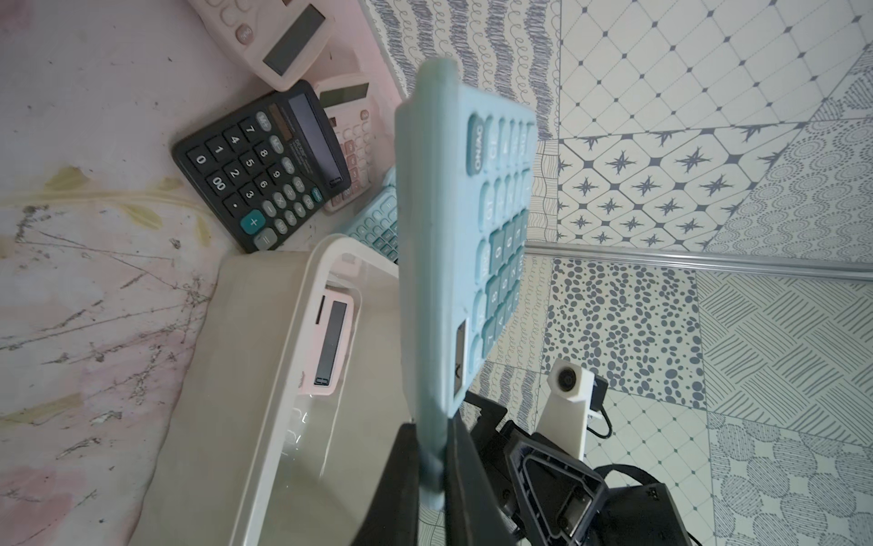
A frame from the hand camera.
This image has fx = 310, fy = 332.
Query: Determine if the light blue calculator near (465, 143) sits right or left of the black calculator near (265, 167) in the picture.
Result: Right
Query: When the light blue calculator near (465, 143) is the comparison point, does the black calculator near (265, 167) sit farther from the camera or closer to it?
Result: Farther
Query: With an aperture of 20 centimeters, is the gripper too narrow for the black calculator near (265, 167)? Return a boolean.
Result: False
